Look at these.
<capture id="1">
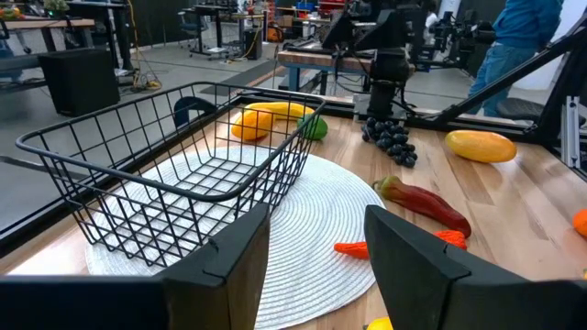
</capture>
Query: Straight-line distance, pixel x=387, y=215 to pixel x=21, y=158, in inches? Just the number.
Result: 116
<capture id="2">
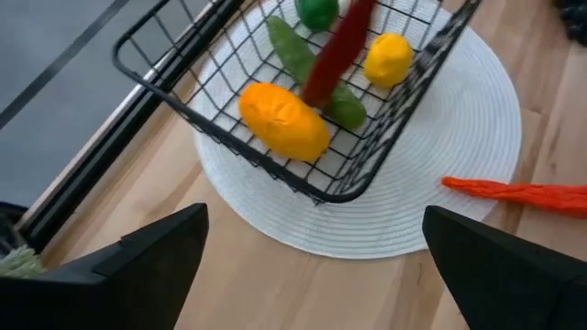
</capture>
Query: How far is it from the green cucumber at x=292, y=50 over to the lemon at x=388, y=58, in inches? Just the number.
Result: 4
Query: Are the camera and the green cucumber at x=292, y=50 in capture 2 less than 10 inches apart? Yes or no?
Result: No.
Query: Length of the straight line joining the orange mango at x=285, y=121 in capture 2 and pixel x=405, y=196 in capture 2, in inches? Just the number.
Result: 6
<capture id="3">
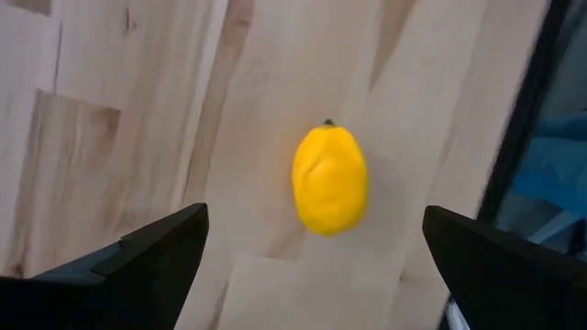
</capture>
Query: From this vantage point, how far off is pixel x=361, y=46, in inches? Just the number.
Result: 8
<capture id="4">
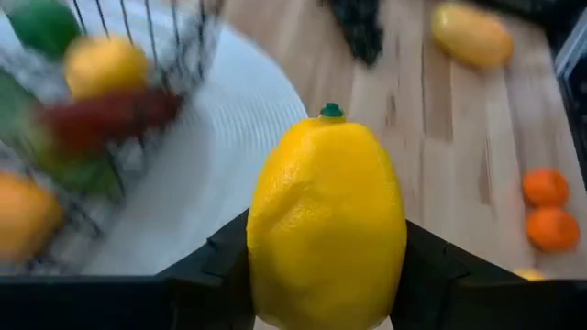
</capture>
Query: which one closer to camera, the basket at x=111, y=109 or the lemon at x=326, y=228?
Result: lemon
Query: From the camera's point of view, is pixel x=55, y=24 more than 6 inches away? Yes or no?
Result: Yes.
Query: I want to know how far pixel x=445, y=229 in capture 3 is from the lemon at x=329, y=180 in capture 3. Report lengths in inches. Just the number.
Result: 3
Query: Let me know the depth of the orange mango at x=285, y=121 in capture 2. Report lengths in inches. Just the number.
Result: 11
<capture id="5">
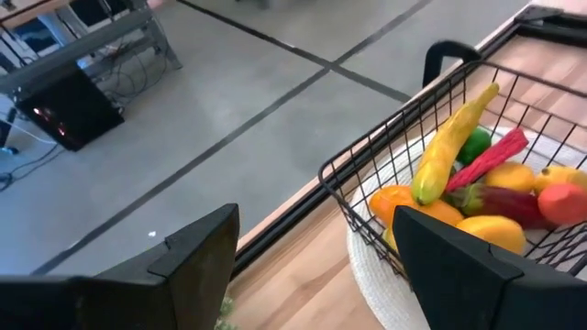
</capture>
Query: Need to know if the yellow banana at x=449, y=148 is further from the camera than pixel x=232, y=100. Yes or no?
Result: No.
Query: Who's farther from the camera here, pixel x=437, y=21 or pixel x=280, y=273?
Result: pixel x=437, y=21
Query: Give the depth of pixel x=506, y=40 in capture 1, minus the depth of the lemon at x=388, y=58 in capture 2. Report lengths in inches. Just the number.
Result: 65
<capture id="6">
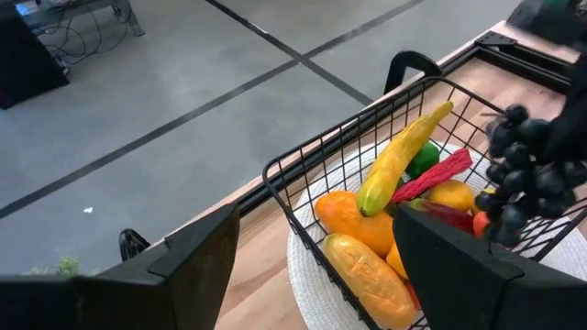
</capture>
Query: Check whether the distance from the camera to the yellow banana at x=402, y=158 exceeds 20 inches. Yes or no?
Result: No.
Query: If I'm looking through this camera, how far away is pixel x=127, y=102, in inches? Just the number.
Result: 80
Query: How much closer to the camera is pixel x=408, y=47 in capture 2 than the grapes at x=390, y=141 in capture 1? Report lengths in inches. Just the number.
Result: 9
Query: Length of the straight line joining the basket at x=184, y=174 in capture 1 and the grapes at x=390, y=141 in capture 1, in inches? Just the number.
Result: 14
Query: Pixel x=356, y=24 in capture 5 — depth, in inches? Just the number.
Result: 101
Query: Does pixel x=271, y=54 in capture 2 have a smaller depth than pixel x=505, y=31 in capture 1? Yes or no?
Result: Yes.
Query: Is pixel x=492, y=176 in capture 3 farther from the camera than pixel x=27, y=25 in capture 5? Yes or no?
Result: No.
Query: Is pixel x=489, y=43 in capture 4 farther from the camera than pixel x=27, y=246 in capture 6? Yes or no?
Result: No.
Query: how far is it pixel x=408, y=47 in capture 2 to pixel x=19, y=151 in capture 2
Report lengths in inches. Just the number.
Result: 68
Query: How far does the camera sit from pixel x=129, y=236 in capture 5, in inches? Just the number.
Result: 66
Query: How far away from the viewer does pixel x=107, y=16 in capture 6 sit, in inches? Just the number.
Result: 112
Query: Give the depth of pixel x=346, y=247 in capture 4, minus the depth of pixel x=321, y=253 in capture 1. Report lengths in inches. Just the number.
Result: -10
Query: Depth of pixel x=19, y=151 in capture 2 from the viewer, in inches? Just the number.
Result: 53
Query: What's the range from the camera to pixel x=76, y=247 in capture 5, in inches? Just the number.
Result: 68
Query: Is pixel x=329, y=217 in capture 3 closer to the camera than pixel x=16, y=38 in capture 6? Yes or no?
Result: Yes.
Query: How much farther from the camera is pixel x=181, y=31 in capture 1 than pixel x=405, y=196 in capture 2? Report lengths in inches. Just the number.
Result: 184
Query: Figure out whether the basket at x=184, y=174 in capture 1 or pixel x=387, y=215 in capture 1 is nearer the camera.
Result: pixel x=387, y=215 in capture 1
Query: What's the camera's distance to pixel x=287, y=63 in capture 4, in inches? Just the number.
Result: 14
